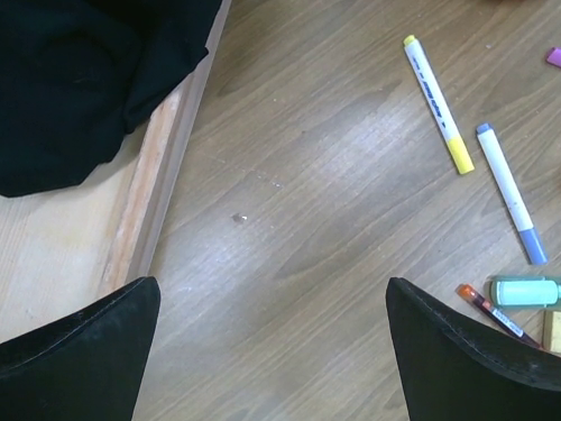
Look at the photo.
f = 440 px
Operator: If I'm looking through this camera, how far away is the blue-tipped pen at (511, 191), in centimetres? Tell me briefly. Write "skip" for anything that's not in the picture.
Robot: Roughly 35.1cm from the viewpoint.
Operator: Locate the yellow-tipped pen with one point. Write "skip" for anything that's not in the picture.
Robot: (439, 103)
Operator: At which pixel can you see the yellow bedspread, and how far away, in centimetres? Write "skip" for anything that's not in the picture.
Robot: skip
